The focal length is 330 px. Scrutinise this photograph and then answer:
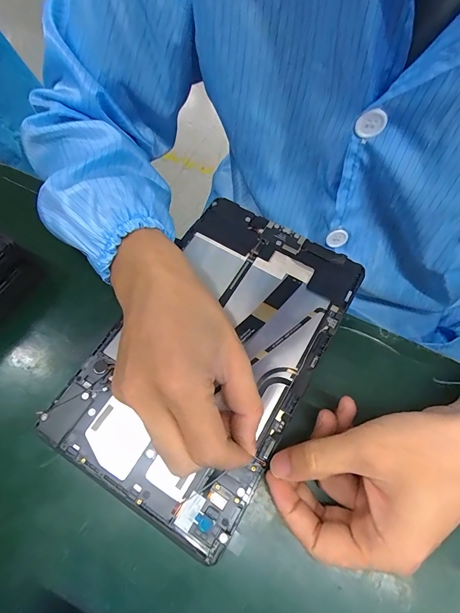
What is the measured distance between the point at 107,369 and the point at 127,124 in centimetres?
21.7

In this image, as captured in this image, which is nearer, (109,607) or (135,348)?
(135,348)

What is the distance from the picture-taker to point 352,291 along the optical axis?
0.269 metres

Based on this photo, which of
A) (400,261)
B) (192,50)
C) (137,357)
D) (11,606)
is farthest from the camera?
(400,261)

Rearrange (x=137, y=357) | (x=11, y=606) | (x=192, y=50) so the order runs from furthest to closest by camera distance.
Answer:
1. (x=192, y=50)
2. (x=11, y=606)
3. (x=137, y=357)

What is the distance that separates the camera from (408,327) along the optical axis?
414 millimetres

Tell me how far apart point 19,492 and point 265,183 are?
1.036 feet

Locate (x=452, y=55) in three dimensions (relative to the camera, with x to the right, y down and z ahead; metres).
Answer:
(0.110, -0.124, 0.160)

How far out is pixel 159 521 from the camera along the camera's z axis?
204 mm

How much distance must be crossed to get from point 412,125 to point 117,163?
0.218m

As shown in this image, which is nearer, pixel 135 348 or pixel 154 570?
pixel 135 348

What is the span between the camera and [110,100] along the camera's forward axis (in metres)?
0.272

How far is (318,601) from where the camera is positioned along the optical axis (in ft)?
0.690

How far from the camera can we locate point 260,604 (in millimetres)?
207

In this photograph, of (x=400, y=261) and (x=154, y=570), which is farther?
(x=400, y=261)

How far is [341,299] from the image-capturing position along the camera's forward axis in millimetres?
266

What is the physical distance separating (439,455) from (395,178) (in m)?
0.185

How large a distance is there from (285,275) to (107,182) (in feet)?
0.503

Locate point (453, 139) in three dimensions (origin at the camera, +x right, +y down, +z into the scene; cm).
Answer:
(14.2, -10.6, 20.6)

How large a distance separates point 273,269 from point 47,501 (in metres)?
0.242

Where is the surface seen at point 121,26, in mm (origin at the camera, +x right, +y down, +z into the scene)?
(-80, -205, 238)

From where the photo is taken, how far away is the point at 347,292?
10.56 inches

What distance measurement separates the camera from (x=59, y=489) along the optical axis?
233 millimetres
